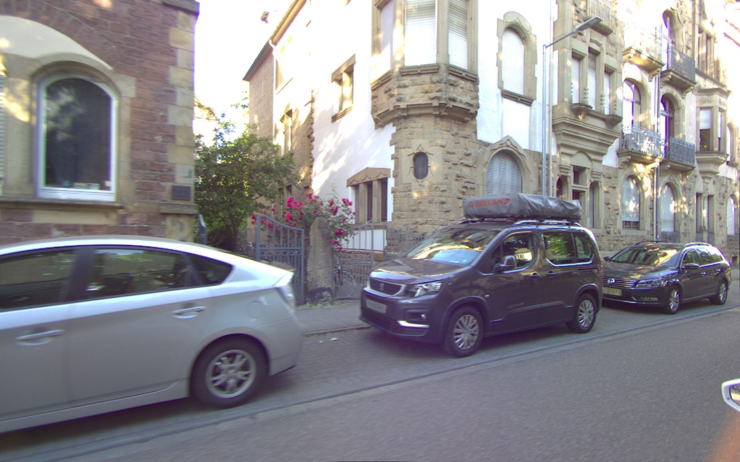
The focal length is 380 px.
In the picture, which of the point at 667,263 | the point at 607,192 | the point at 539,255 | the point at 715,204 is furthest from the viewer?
the point at 715,204

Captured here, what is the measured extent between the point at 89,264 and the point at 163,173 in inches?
139

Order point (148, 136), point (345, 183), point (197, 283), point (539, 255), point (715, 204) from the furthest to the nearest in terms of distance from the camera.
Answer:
point (715, 204) > point (345, 183) > point (148, 136) > point (539, 255) > point (197, 283)

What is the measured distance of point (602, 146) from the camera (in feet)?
44.7

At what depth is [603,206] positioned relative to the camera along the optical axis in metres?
14.0

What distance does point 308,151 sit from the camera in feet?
49.9

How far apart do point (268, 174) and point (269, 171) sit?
0.10 m

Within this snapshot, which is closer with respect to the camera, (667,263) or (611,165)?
(667,263)

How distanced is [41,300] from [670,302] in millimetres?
11855

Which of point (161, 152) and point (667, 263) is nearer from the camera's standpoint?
point (161, 152)

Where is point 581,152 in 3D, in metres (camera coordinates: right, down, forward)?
(7.25, -2.71, 13.19)

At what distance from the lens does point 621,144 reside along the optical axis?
1499 centimetres

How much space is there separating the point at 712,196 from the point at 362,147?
1935 cm

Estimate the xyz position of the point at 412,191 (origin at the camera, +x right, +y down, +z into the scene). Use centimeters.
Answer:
(103, -104, 983)

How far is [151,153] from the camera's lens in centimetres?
638

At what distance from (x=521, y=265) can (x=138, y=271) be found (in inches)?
193

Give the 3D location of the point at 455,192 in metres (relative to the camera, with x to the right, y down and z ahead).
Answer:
(2.20, -1.07, 10.09)

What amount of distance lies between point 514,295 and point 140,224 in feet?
20.0

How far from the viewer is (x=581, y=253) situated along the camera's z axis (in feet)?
21.5

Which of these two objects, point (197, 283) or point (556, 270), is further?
point (556, 270)

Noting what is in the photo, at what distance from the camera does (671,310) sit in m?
8.24

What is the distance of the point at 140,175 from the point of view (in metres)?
6.30

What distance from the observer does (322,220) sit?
808cm
